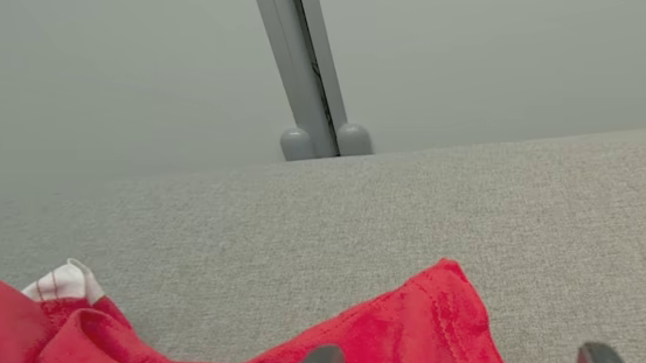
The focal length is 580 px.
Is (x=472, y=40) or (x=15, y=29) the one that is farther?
(x=15, y=29)

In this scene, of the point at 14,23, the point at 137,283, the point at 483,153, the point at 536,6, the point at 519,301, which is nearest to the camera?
the point at 519,301

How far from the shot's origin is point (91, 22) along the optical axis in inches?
28.61

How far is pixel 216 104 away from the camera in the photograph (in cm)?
75.2

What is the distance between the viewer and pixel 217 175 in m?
0.425

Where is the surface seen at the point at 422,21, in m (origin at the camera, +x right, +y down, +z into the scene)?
(0.109, -0.170, 0.658)

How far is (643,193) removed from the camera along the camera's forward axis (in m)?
0.288

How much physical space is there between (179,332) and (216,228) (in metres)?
0.089

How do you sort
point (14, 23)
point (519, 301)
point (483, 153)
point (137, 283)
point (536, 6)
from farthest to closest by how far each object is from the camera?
point (14, 23)
point (536, 6)
point (483, 153)
point (137, 283)
point (519, 301)

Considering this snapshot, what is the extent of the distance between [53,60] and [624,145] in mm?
642

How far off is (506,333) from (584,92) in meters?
0.522

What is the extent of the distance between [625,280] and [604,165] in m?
0.113

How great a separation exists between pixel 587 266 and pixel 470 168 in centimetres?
12.2

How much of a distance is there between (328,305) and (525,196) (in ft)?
0.423

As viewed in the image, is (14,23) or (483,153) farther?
(14,23)

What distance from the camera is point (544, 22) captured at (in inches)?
24.84

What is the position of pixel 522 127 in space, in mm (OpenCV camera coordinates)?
(239, -68, 691)

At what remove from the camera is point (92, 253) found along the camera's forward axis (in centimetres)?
34.6

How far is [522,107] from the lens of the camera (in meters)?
0.681

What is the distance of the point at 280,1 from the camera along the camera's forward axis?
683 millimetres

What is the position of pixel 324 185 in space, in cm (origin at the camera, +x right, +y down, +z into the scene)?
(0.1, 0.3, 37.0)

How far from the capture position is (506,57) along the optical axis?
656 mm

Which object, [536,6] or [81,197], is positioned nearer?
[81,197]
